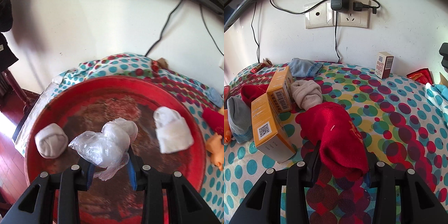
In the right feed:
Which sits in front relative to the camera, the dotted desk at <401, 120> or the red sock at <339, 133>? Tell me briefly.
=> The red sock is the nearer one.
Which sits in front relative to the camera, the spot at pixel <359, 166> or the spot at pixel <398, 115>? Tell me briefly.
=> The spot at pixel <359, 166> is the nearer one.
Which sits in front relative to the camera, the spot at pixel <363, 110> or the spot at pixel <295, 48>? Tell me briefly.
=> The spot at pixel <363, 110> is the nearer one.
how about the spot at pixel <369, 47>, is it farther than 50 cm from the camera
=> No
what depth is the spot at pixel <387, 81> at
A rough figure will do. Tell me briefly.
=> Its depth is about 23 cm.
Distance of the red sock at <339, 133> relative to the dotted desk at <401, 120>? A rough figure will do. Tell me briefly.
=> They're about 13 cm apart.
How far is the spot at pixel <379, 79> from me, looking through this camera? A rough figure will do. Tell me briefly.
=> It's 23 cm away.
